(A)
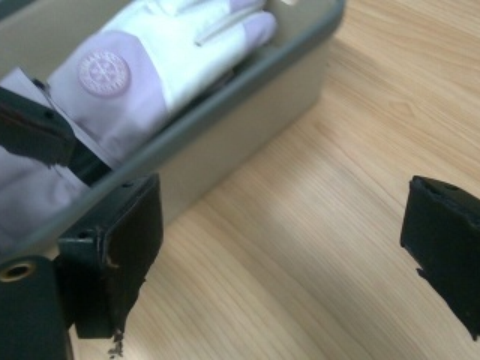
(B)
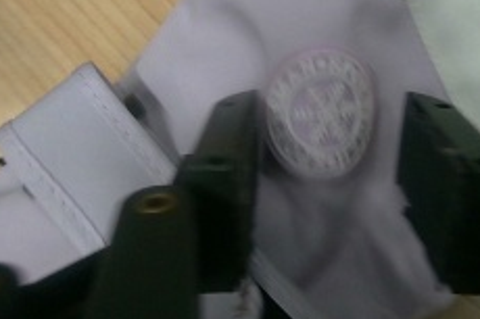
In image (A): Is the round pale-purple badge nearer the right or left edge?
left

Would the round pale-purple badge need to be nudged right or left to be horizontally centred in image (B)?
left

